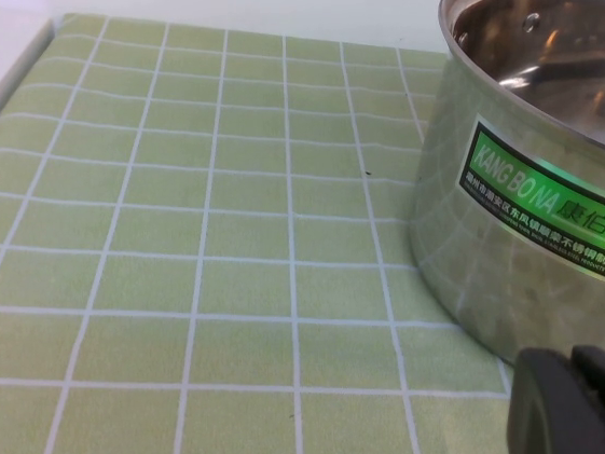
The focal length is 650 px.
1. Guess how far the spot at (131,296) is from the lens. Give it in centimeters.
The estimated depth of the spot at (131,296) from the camera is 32.4 centimeters.
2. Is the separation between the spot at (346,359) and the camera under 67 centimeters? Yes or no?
yes
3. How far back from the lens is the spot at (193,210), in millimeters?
In camera coordinates, the spot at (193,210) has a depth of 381 millimeters.
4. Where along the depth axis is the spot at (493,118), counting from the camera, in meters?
The z-distance from the camera to the spot at (493,118) is 0.270 meters.
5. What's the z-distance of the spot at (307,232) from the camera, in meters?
The distance from the camera to the spot at (307,232) is 0.376 meters.
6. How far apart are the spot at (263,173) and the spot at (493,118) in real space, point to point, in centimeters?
The estimated distance from the spot at (493,118) to the spot at (263,173) is 18.2 centimeters.
